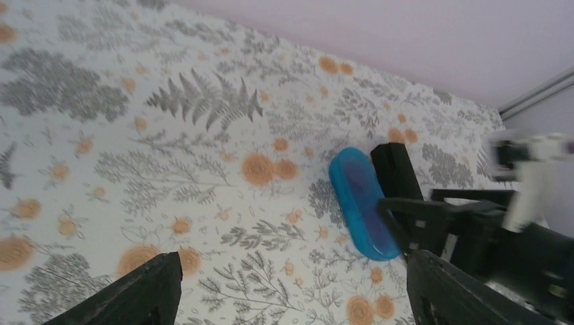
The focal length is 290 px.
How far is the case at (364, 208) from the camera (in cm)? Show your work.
Actual span ≈ 15.7 cm
Endpoints: (343, 149), (383, 261)
Span in pixels = sqrt((383 - 343)^2 + (261 - 149)^2) = 119 px
Distance from the camera = focal length * actual span / span in pixels = 290 * 15.7 / 119 = 38.3 cm
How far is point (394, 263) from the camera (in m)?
0.412
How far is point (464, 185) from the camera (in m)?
0.552
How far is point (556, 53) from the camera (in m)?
0.591
